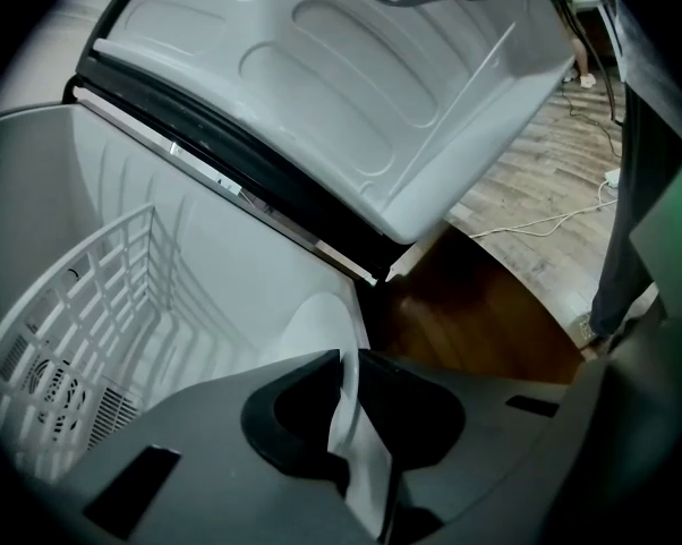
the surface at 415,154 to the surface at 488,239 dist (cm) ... 116.8
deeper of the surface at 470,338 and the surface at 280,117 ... surface at 470,338
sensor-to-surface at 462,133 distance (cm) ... 10.2
